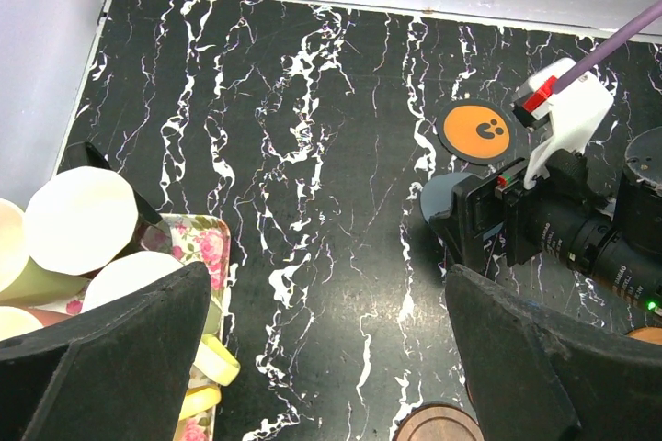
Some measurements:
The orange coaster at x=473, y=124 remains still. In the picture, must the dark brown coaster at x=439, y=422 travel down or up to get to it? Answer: Up
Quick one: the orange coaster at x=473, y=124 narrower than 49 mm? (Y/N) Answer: N
